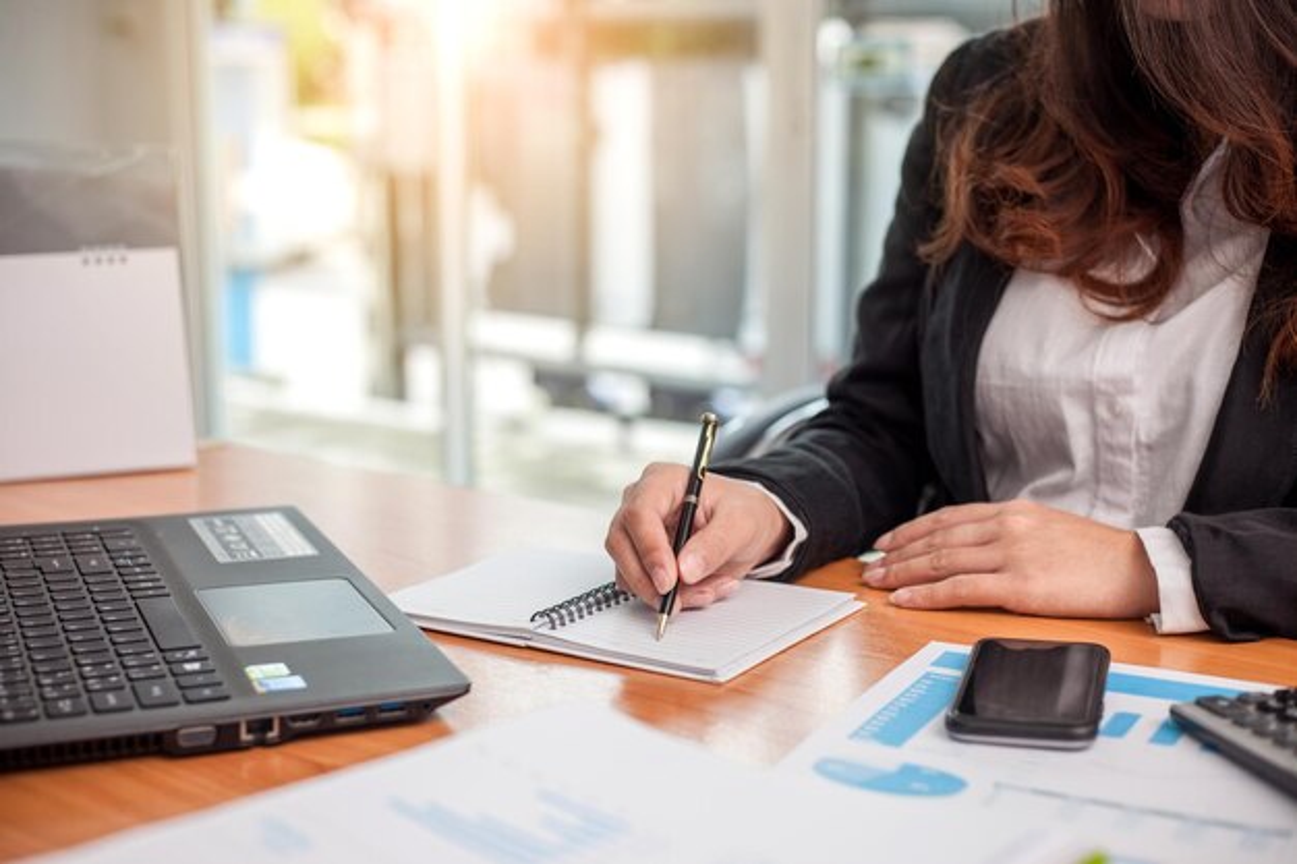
How long would the black pen be if I held it up to a ruler in centimetres?

The maximum extent of the black pen is roughly 13 cm.

I'm curious how wide the black pen is. Measure in centimetres.

The span of the black pen from edge to edge is 1 cm.

The blank notebook page located at (x=707, y=626) is how far from the camera in centimetres?

The blank notebook page located at (x=707, y=626) has a depth from the camera of 131 cm.

Straight-line distance, the black smartphone located at (x=1030, y=693) to the spiral notebook located at (x=616, y=618) in centimetres?

distance from the black smartphone located at (x=1030, y=693) to the spiral notebook located at (x=616, y=618) is roughly 25 cm

